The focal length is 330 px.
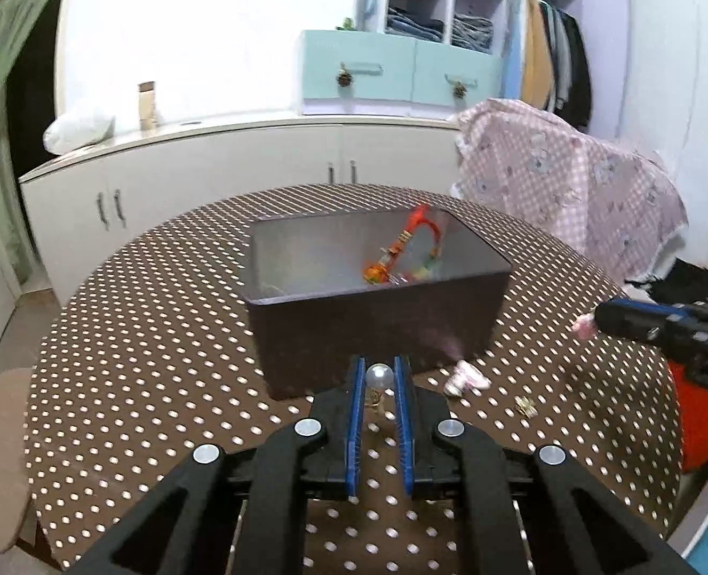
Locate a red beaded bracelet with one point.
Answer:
(396, 250)

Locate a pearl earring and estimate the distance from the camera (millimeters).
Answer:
(380,375), 130 millimeters

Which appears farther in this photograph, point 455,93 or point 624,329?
point 455,93

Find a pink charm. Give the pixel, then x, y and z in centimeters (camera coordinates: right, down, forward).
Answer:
(465, 380), at (6.2, 5.2, 17.2)

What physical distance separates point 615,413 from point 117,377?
1.061 ft

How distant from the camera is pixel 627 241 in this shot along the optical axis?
0.783 metres

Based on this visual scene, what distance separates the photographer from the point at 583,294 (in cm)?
25.8

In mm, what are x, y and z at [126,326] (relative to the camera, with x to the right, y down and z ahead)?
(-177, 30, 210)

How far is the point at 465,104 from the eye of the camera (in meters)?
1.003

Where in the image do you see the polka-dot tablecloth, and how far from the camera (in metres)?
(163, 353), 0.192 metres

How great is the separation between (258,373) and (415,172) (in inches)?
38.15

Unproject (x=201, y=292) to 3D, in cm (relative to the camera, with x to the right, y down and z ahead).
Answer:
(-12.5, 0.4, 25.0)

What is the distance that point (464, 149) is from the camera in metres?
0.986

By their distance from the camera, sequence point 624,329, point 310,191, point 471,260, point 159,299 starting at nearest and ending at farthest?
point 624,329 < point 471,260 < point 159,299 < point 310,191

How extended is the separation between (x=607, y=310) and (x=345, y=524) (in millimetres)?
163

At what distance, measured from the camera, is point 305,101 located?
90.0 cm

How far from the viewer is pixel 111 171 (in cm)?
74.4

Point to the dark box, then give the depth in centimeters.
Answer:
(377, 320), 15.5 centimeters

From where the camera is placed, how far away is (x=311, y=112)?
932mm

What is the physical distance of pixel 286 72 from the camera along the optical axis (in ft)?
3.683

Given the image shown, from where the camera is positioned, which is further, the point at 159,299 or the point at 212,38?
the point at 212,38

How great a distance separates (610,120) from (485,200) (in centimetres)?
77.3
